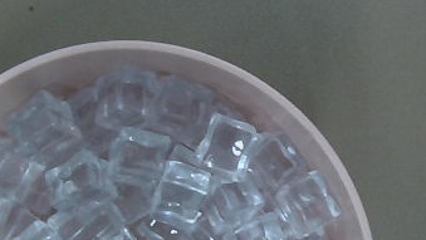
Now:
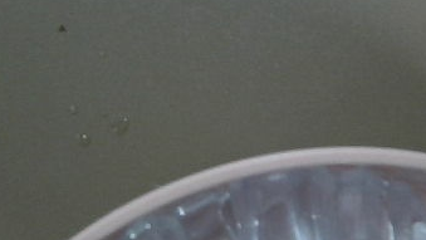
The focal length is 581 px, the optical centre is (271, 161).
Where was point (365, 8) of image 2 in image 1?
out of view
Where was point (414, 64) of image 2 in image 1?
[263, 38]
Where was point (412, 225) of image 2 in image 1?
[213, 115]
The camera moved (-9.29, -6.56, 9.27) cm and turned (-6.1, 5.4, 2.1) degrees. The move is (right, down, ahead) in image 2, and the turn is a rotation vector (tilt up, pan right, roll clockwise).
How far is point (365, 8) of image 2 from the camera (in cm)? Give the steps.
Same point in image 1: out of view, so can't triangulate
Depth: about 21.8 cm
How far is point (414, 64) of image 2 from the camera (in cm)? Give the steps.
Same point in image 1: (263, 38)
Lens distortion: small
With the camera's turn undone = (263, 38) rotated by (6.1, -5.4, -2.1) degrees = (201, -28)
Shift in x = 201 - 414 = -213 px
Pixels from centre = 201 - 271 = -70 px
Depth = (focal length * move right - pixels from centre * move ahead) / shift = (581 * (-9.29) - (-70) * 9.27) / (-213) = (-5397.49 - (-648.9)) / (-213) = -4748.59 / (-213) = 22.3 cm
